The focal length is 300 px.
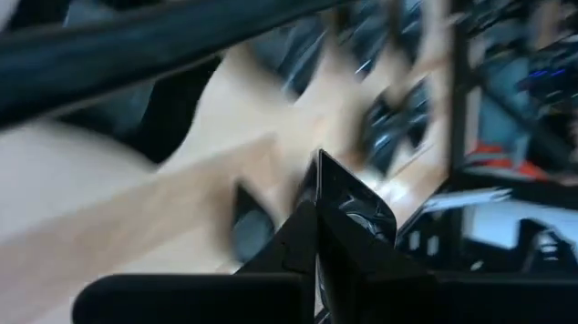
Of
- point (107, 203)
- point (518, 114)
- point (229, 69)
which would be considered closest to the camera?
point (107, 203)

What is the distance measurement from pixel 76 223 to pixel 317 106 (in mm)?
220

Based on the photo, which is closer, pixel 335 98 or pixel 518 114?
pixel 335 98

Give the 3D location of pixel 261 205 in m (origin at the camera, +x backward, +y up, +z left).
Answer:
(-0.259, -0.038, 0.024)

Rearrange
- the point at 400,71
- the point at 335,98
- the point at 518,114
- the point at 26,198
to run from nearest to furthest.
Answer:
the point at 26,198 < the point at 335,98 < the point at 400,71 < the point at 518,114

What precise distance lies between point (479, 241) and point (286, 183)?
0.685 metres

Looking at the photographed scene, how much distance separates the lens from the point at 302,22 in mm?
233

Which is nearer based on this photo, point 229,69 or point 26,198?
point 26,198

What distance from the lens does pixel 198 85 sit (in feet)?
0.593

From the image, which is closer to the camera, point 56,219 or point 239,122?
point 56,219

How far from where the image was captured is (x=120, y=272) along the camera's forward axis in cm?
19.5

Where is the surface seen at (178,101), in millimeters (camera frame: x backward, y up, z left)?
(-177, 36, 66)

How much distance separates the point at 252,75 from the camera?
23.8 centimetres

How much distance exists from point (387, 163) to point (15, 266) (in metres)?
0.344

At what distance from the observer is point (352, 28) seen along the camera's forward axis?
0.290m

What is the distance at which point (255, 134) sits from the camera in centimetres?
25.0

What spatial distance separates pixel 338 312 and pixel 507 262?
2.713ft

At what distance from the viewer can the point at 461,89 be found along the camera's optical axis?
1.816 feet

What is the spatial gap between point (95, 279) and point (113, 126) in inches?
3.77

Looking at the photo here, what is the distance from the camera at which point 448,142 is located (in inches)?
23.39

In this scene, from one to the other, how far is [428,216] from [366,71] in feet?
1.594

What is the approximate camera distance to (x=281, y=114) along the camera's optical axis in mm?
267

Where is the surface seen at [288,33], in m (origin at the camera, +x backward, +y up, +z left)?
(-0.229, 0.100, 0.000)
